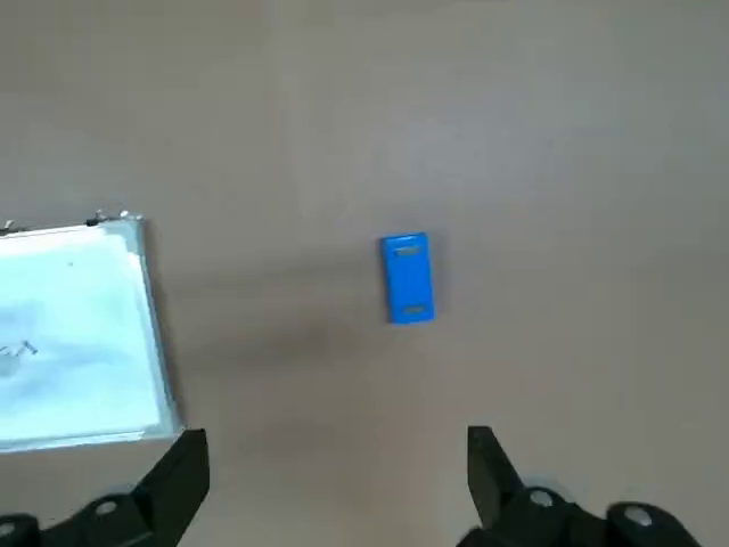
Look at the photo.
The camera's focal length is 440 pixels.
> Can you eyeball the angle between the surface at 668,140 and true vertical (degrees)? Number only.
90
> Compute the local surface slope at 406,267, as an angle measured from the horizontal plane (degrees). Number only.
2
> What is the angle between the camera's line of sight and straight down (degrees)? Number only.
9
